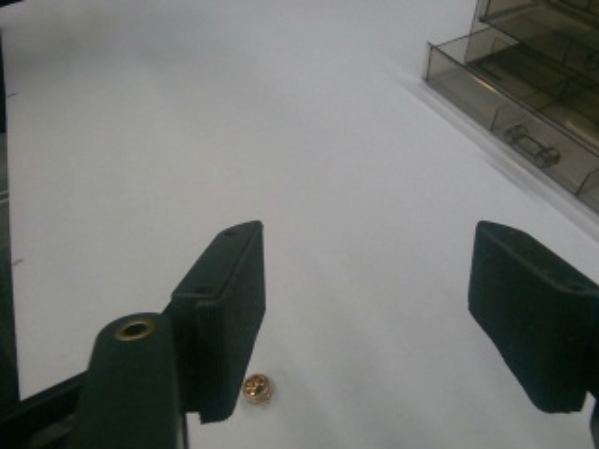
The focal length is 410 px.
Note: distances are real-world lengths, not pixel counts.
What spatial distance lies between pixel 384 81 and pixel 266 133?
0.110 meters

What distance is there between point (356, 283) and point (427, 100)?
172 mm

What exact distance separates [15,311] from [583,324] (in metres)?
0.243

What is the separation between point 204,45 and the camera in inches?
15.12

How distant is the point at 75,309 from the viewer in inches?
8.28

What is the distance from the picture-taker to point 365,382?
17.4 cm

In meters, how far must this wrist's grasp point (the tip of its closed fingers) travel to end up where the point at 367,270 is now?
0.102

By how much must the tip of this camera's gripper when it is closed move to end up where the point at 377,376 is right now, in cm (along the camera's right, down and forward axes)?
(1.8, 6.0, 6.4)

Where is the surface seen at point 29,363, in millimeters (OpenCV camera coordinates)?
(-124, 64, 194)

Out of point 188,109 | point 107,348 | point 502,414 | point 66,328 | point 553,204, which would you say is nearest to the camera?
point 107,348

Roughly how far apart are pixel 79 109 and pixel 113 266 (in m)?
0.170

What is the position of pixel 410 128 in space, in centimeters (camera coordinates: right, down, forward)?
(7.9, -6.8, 28.3)

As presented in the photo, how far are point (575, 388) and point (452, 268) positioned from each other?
0.143 m

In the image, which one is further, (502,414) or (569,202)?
(569,202)

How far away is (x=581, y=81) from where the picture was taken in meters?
0.245

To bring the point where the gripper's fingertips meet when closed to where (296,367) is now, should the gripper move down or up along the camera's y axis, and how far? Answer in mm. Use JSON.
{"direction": "down", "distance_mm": 57}

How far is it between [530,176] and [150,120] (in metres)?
0.269

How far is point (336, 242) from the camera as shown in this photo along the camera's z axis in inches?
8.82

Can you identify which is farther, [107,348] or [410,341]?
[410,341]

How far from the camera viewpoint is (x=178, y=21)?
1.390 feet

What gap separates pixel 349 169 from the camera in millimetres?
261

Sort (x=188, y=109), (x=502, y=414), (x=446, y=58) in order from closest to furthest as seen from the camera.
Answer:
(x=502, y=414), (x=446, y=58), (x=188, y=109)

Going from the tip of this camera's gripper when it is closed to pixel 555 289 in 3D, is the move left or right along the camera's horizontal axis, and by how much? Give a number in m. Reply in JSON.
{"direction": "right", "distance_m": 0.028}

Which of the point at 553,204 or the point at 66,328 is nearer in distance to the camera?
the point at 66,328

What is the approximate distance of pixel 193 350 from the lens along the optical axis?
0.071 metres

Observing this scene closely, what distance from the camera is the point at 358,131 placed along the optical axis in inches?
11.19

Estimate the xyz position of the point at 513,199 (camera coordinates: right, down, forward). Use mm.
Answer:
(127, -15, 233)
